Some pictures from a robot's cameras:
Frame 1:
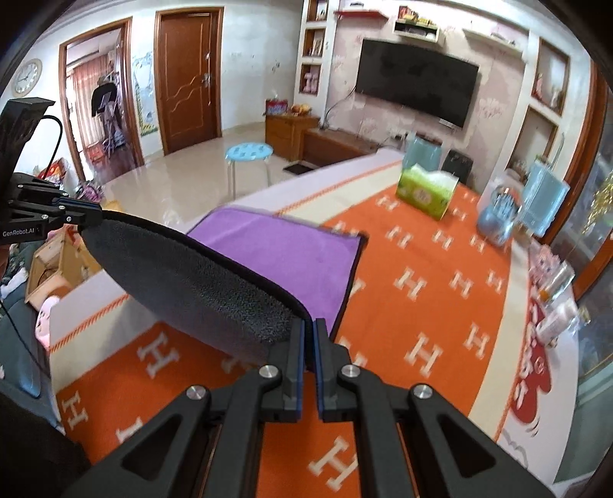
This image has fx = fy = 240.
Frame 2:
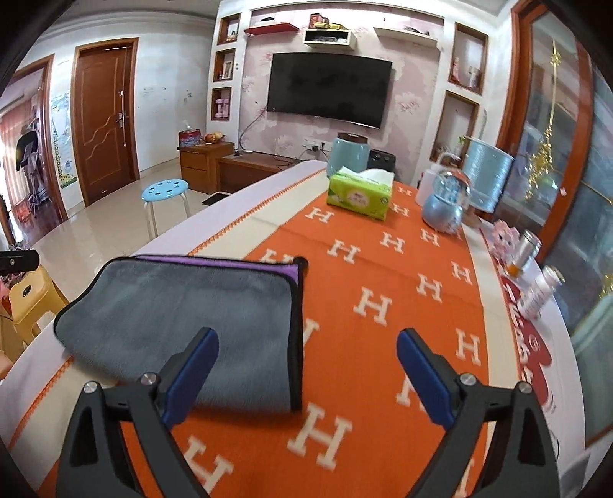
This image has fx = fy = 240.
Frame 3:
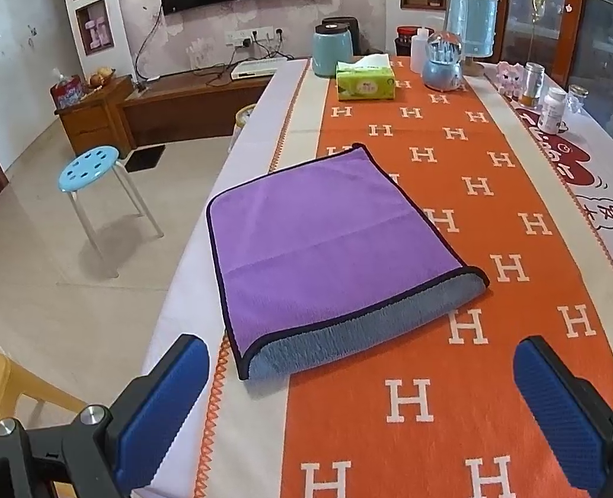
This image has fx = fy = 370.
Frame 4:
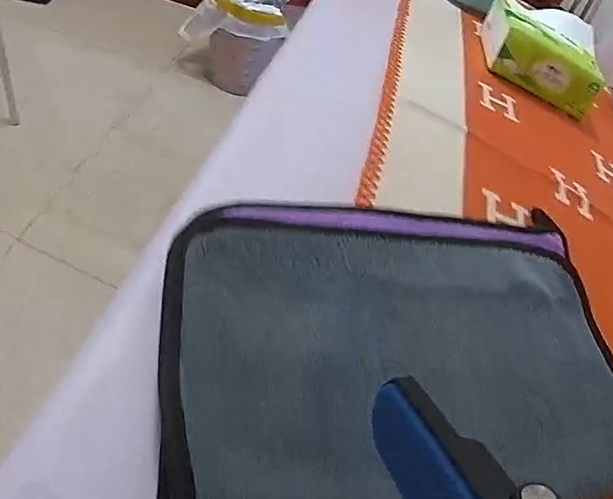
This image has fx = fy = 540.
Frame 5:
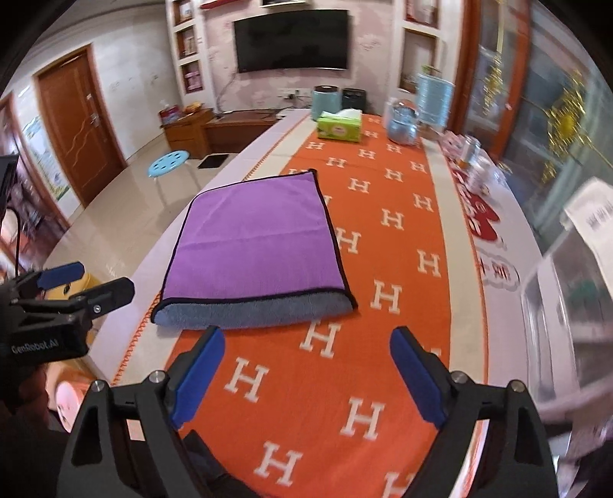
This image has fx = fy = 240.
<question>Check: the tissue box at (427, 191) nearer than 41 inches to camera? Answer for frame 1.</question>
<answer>yes</answer>
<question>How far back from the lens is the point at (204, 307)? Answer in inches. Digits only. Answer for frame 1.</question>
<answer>6.1</answer>
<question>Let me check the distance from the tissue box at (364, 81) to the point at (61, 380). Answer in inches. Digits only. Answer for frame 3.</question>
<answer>61.7</answer>
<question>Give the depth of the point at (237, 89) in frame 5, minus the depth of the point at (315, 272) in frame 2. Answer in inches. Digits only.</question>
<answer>63.2</answer>
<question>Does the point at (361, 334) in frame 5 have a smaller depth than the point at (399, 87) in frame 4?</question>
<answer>yes</answer>
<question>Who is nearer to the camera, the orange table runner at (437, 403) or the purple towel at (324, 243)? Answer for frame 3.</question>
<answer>orange table runner</answer>
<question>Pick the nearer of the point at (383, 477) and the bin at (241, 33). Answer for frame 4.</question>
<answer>point at (383, 477)</answer>
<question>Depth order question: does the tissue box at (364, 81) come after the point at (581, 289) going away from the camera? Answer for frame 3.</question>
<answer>yes</answer>
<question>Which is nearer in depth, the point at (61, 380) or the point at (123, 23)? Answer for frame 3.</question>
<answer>point at (61, 380)</answer>
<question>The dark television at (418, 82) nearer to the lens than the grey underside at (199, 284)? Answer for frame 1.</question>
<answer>no</answer>
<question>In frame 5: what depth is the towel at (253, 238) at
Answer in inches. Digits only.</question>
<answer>15.7</answer>
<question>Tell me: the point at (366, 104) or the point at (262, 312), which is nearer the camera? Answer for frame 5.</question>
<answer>point at (262, 312)</answer>
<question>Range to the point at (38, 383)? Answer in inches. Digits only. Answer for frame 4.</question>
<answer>36.4</answer>
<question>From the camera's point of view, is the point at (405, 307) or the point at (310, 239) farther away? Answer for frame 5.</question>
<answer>point at (310, 239)</answer>
